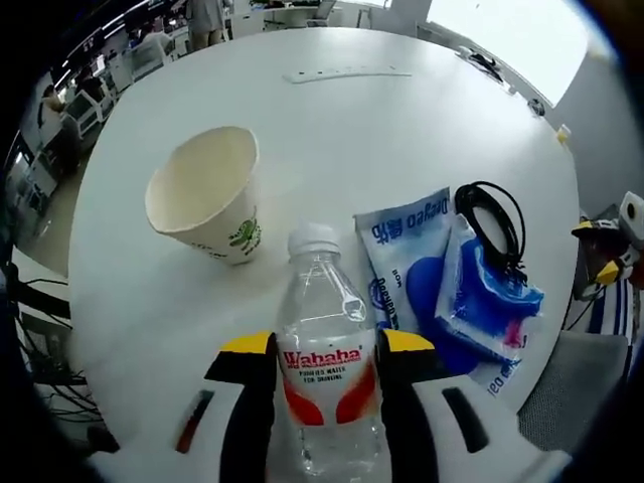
[request] how far apart the point at (498, 231) and the point at (244, 82)
(a) 19.1 centimeters
(b) 29.3 centimeters
(c) 69.4 centimeters
(d) 45.1 centimeters
[reply] (d)
[request] Find the distance between the point at (431, 143) and the point at (223, 171).
(a) 14.7 centimeters
(b) 25.2 centimeters
(c) 5.0 centimeters
(d) 8.5 centimeters
[reply] (b)
[request] quick q: the point at (244, 82) under 60 centimeters from the cam?
(a) No
(b) Yes
[reply] (b)
[request] The point at (354, 234) and the point at (435, 320): distance?
(a) 2.0 centimeters
(b) 9.3 centimeters
(c) 4.3 centimeters
[reply] (b)
[request] Farther one, the point at (250, 76) or the point at (498, 231)?
(a) the point at (250, 76)
(b) the point at (498, 231)
[reply] (a)
[request] Tell me: the point at (223, 171) or the point at (431, 143), which is nearer the camera?
(a) the point at (223, 171)
(b) the point at (431, 143)
[reply] (a)
[request] Which is at less depth: the point at (354, 234) or the point at (435, 320)?
(a) the point at (435, 320)
(b) the point at (354, 234)
[reply] (a)
